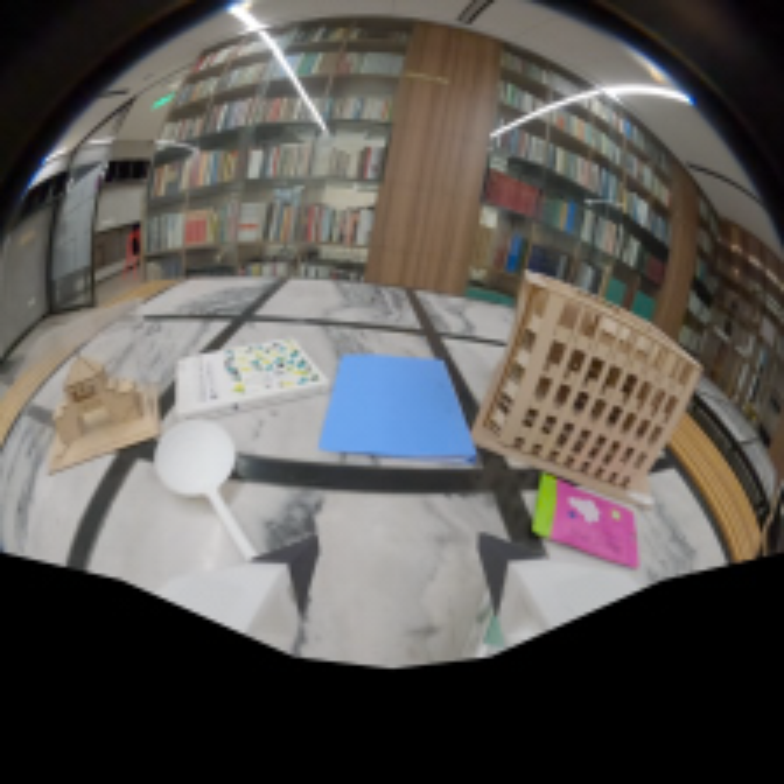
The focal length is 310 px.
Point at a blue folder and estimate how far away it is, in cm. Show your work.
Location: (386, 407)
Edges: (330, 401), (459, 412)
Apparent size = sqrt((459 - 330)^2 + (412 - 401)^2) = 129 px
True size: about 23.4 cm
Distance = focal length * true size / apparent size = 310 * 23.4 / 129 = 56.2 cm
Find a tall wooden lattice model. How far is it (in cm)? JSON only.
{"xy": [586, 390], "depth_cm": 38.7}
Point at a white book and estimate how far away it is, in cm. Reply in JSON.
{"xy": [274, 372], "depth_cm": 55.7}
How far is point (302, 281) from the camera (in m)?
1.324
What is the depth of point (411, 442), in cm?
46.8
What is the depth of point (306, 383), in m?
0.543
